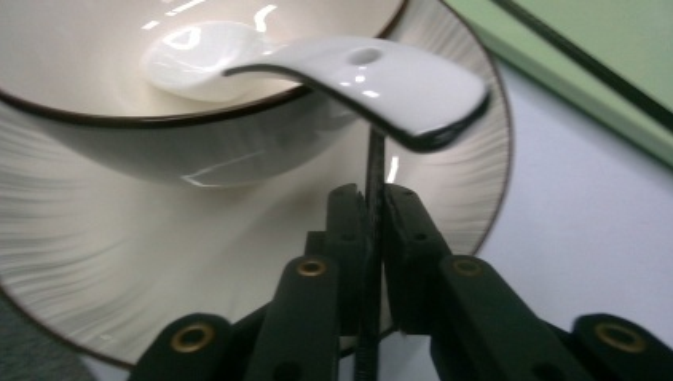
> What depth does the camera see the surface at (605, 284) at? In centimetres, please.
It's about 12.9 cm away.
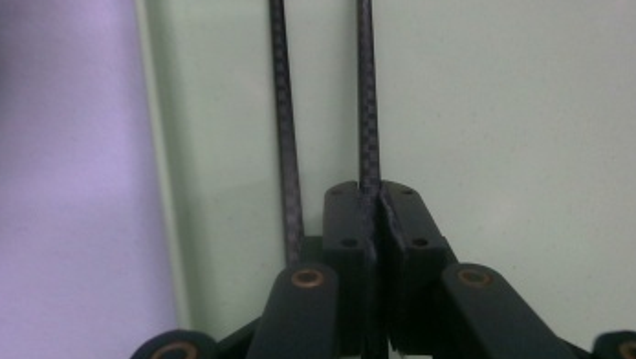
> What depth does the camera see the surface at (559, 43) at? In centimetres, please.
It's about 16.1 cm away.
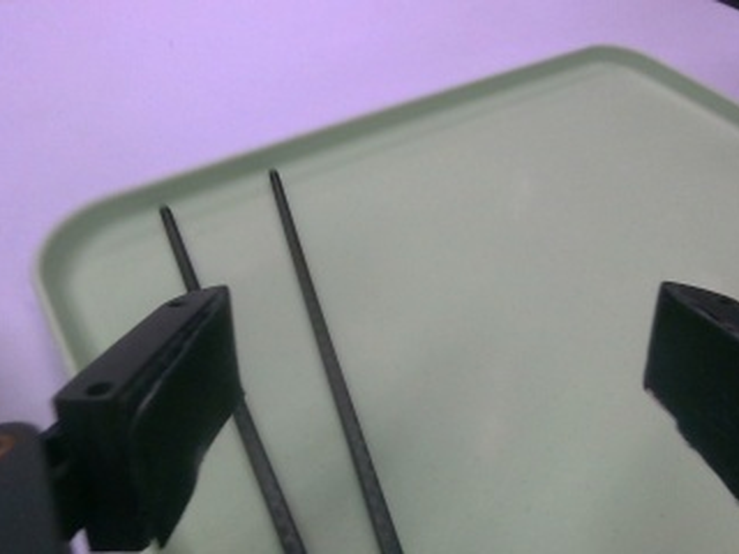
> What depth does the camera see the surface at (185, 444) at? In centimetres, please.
It's about 7.3 cm away.
